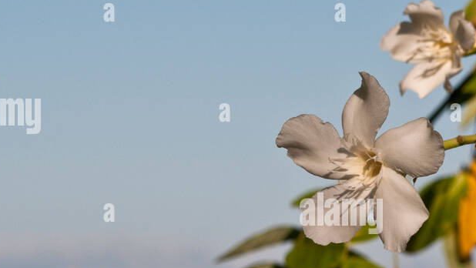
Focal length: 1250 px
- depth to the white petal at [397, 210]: 33.9 cm
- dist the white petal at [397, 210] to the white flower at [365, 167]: 1.9 cm
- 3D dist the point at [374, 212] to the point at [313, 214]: 1.7 cm
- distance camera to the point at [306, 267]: 49.6 cm
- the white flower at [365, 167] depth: 35.1 cm
